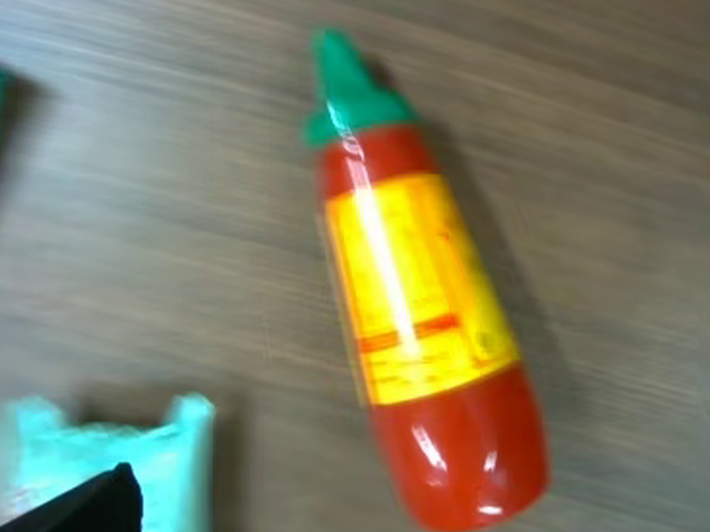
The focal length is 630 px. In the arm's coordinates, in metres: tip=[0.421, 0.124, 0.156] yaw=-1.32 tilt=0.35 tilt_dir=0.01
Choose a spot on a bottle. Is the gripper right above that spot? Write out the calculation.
Bottle: pixel (445, 393)
Where the gripper would land: (413, 341)
Error right in the picture ≈ 0.011 m
Error up in the picture ≈ -0.017 m
Picture right, in the arm's axes = (cos(yaw), sin(yaw)) = (cos(-1.32), sin(-1.32)) = (0.248, -0.969)
Picture up, in the arm's axes = (-sin(yaw), cos(yaw)) = (0.969, 0.248)
Move = error right × picture right + error up × picture up = 0.011 × (0.248, -0.969) + (-0.017) × (0.969, 0.248) = (-0.014, -0.015) m
Goal = tip + move = (0.421, 0.124) + (-0.014, -0.015) = (0.407, 0.109) m
Length of the move = √((-0.014)² + (-0.015)²) = 0.021 m
Lined up (within 0.02 m)? 0.021 ≥ 0.02, so no
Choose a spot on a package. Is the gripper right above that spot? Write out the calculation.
Package: pixel (55, 451)
Where the gripper would land: (413, 341)
Error right in the picture ≈ -0.137 m
Error up in the picture ≈ -0.046 m
Picture right, in the arm's axes = (cos(yaw), sin(yaw)) = (cos(-1.32), sin(-1.32)) = (0.248, -0.969)
Picture up, in the arm's axes = (-sin(yaw), cos(yaw)) = (0.969, 0.248)
Move = error right × picture right + error up × picture up = -0.137 × (0.248, -0.969) + (-0.046) × (0.969, 0.248) = (-0.079, 0.121) m
Goal = tip + move = (0.421, 0.124) + (-0.079, 0.121) = (0.342, 0.245) m
Length of the move = √((-0.079)² + 0.121²) = 0.145 m
Lined up (within 0.02 m)? 0.145 ≥ 0.02, so no
